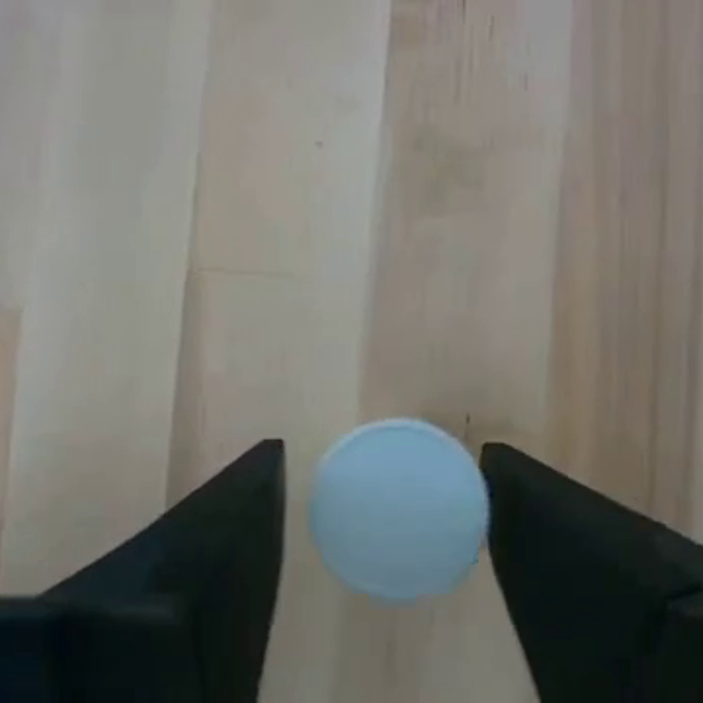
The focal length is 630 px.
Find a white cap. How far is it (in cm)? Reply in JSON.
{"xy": [399, 510], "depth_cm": 9.4}
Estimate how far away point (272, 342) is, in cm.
15.6
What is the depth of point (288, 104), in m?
0.157
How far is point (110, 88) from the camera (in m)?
0.163
